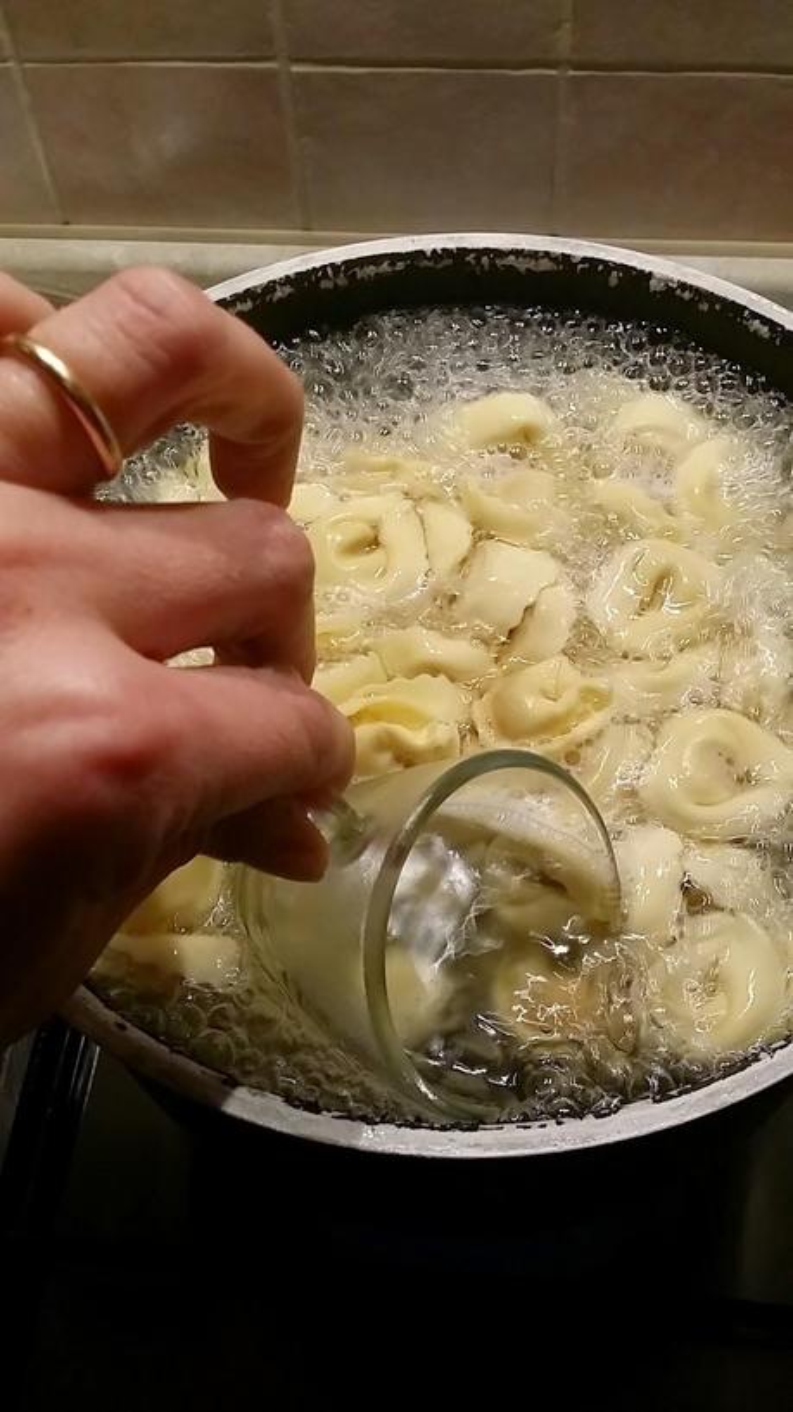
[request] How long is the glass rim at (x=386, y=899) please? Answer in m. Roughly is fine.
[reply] about 0.06 metres
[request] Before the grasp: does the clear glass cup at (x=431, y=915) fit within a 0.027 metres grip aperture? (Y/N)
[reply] N
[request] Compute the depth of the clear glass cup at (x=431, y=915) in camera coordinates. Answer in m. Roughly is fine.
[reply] about 0.40 metres
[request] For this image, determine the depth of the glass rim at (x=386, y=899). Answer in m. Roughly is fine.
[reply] about 0.36 metres
